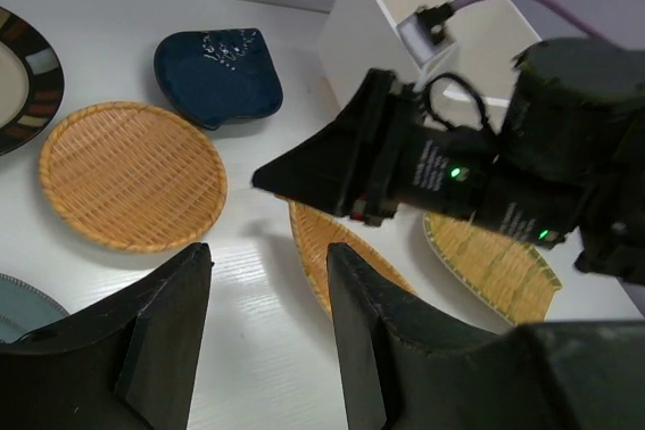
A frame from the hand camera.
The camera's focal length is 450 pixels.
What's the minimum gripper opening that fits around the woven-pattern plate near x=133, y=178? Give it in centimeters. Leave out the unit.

17.3

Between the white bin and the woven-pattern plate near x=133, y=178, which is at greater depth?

white bin

